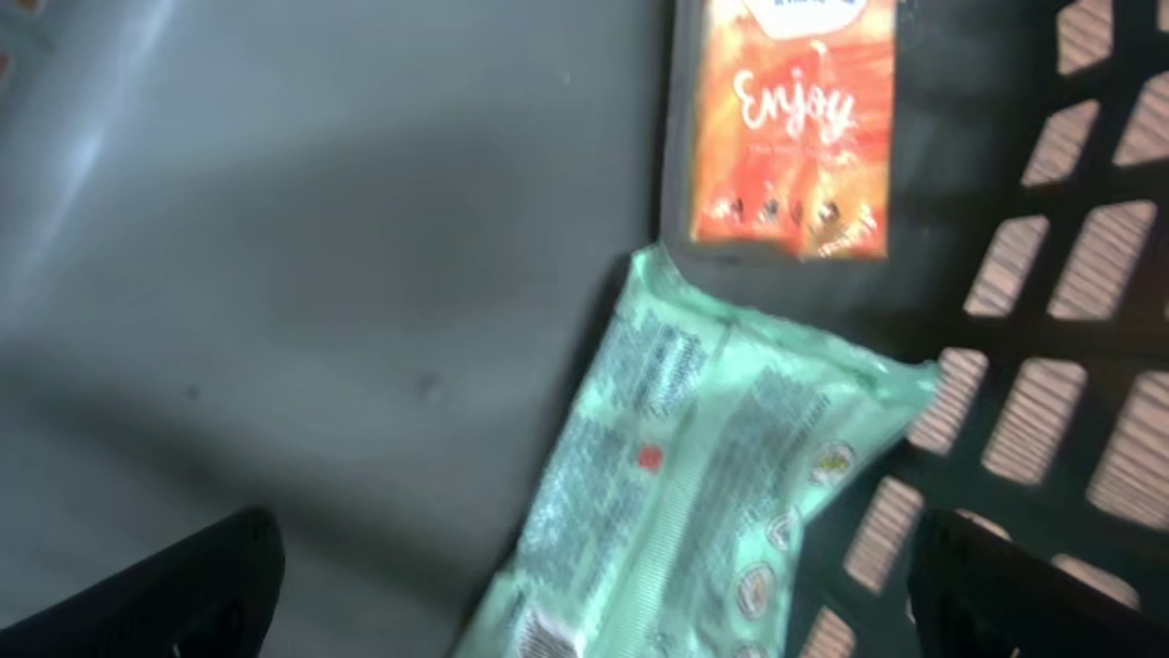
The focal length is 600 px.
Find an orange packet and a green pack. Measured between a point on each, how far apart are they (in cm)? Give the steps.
Orange packet: at (789, 121), depth ≈ 13.5 cm
Green pack: at (685, 474), depth ≈ 13.7 cm
Gap in the image plane ≈ 8.4 cm
Depth gap = 13.7 − 13.5 = 0.2 cm
Distance = √(gap in the image plane² + depth gap²) = √(8.4² + 0.2²) = 8.4 cm
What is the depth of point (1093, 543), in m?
0.099
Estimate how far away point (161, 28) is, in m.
0.149
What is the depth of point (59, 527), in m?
0.152
